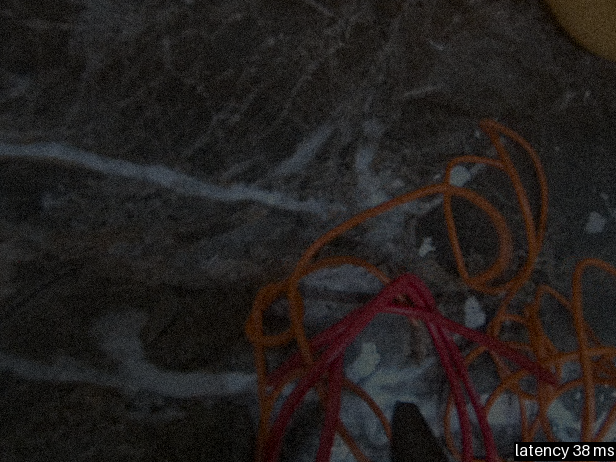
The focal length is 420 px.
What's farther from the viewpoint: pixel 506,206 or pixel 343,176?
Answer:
Pixel 506,206.
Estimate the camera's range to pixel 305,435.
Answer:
0.109 m.
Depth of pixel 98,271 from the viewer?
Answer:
0.093 m.
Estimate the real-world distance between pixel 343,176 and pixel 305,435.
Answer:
0.062 m.
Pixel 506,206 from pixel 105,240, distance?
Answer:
0.116 m.
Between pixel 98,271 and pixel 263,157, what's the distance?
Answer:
0.044 m.
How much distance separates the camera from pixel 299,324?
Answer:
0.100 m.
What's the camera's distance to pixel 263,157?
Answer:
0.105 m.
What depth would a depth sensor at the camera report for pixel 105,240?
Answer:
0.093 m.
